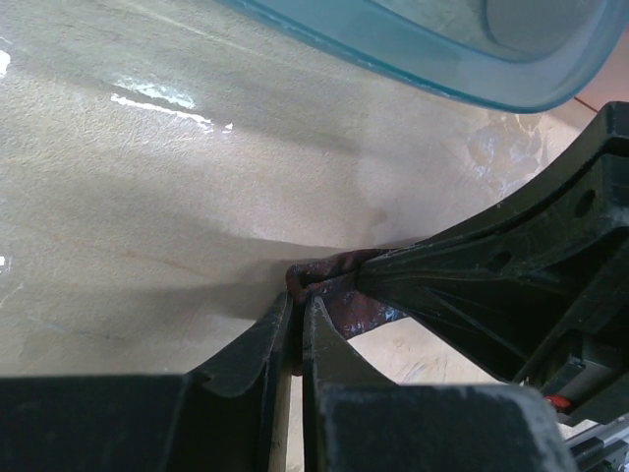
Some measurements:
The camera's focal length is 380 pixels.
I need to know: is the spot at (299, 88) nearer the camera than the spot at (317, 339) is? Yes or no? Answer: No
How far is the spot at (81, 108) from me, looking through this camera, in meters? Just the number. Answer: 0.119
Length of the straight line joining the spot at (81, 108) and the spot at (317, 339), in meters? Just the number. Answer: 0.102
